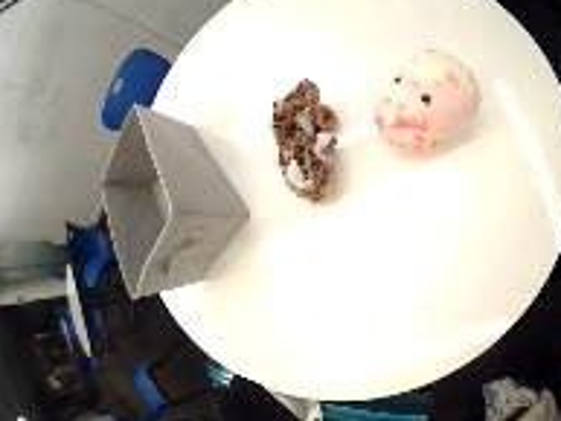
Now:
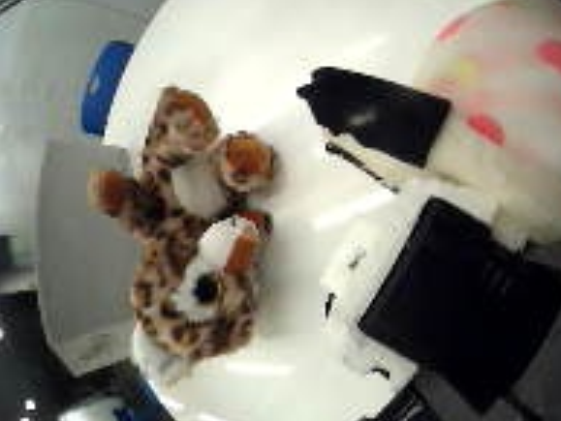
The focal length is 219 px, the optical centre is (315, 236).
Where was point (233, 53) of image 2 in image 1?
[300, 70]
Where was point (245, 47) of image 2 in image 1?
[308, 68]
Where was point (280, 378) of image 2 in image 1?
[338, 227]
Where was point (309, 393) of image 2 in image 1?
[356, 229]
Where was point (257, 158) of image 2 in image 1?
[331, 114]
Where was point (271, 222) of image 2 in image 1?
[333, 144]
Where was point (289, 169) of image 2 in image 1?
[341, 122]
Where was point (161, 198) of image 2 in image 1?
[293, 123]
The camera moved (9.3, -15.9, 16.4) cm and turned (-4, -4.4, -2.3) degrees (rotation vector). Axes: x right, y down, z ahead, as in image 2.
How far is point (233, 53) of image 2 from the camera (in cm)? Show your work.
Match in image 1: (300, 70)
Lens distortion: too large to triangulate
Depth: about 17.0 cm
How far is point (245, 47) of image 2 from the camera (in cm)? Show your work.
Match in image 1: (308, 68)
Lens distortion: too large to triangulate
Depth: about 16.3 cm
